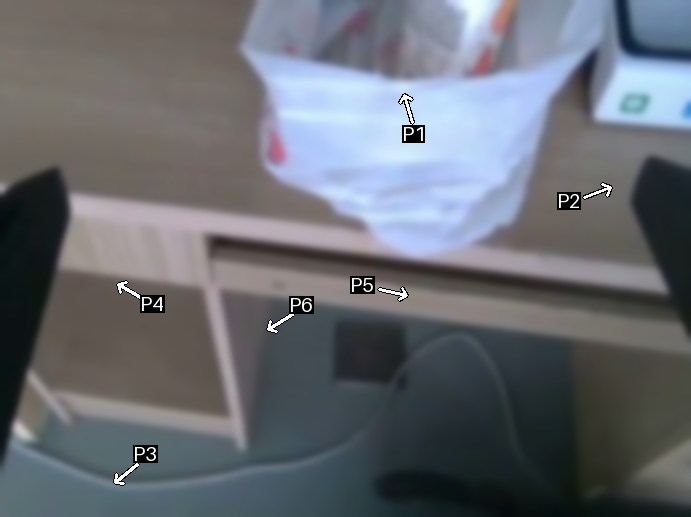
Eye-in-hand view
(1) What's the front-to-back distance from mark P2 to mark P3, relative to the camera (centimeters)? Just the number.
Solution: 55.7
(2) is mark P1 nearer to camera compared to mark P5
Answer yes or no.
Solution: Yes
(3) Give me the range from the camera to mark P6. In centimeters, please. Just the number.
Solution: 123.9
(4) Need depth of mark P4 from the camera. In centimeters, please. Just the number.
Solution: 111.8
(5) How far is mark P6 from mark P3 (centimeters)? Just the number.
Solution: 33.2
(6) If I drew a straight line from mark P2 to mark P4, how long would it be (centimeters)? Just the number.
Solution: 78.5
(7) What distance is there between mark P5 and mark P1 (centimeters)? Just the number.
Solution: 24.5
